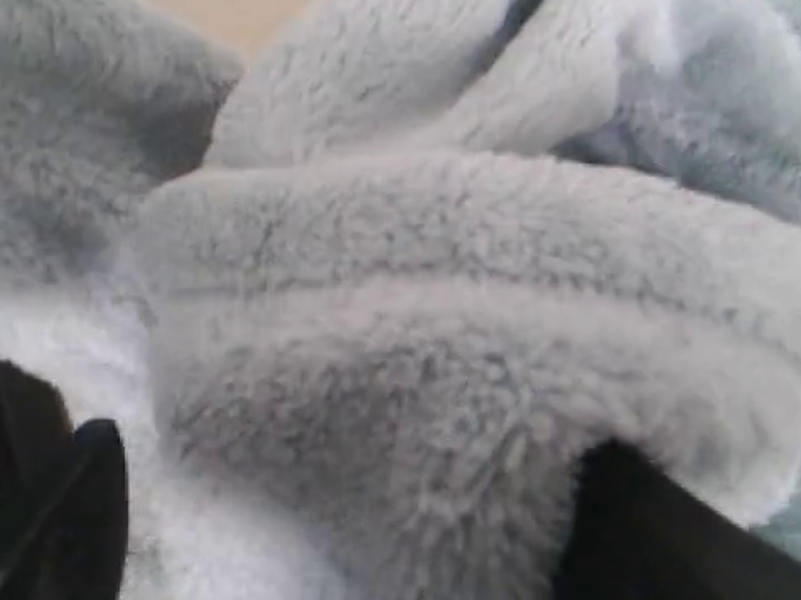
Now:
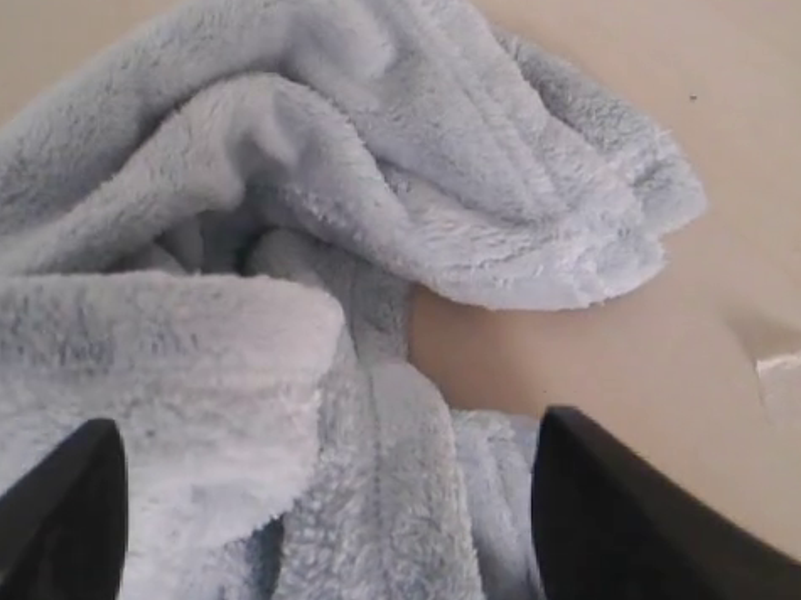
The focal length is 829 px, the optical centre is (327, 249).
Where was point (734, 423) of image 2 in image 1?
out of view
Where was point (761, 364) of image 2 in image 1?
out of view
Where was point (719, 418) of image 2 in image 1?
out of view
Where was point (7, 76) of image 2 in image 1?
out of view
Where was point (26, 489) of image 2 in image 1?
on the gripper
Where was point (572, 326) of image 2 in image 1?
out of view
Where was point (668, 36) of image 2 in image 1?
out of view
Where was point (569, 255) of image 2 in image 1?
out of view
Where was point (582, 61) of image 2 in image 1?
out of view
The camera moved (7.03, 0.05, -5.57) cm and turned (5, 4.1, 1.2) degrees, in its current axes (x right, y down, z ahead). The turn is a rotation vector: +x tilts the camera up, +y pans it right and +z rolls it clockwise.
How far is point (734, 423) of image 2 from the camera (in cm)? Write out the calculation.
In image 1: out of view, so can't triangulate
Depth ≈ 19.5 cm
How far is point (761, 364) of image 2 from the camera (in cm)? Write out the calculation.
In image 1: out of view, so can't triangulate
Depth ≈ 19.7 cm
